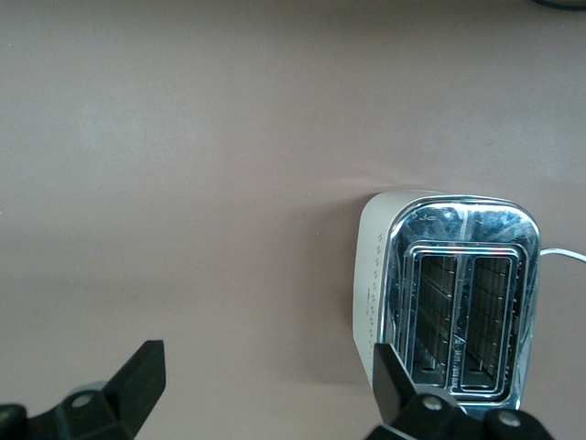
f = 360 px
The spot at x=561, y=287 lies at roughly 53.2 cm from the camera.
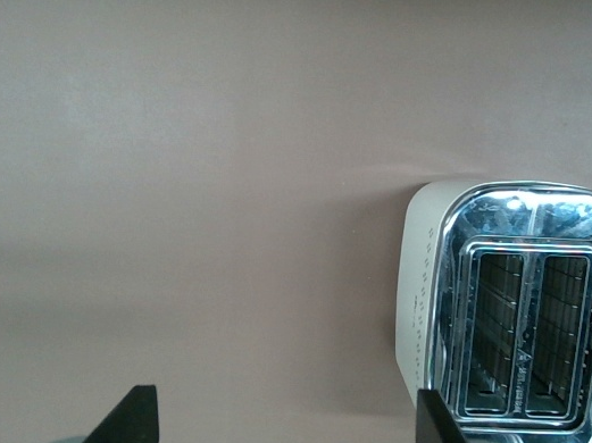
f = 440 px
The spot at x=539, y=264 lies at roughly 33.9 cm from the camera.
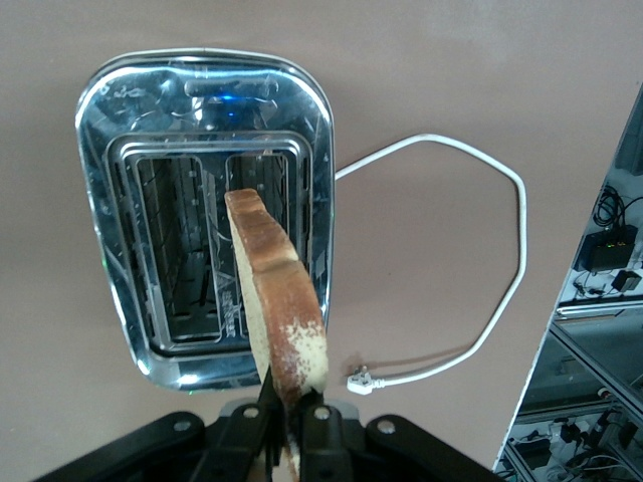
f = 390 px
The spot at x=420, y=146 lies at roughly 44.9 cm from the camera.
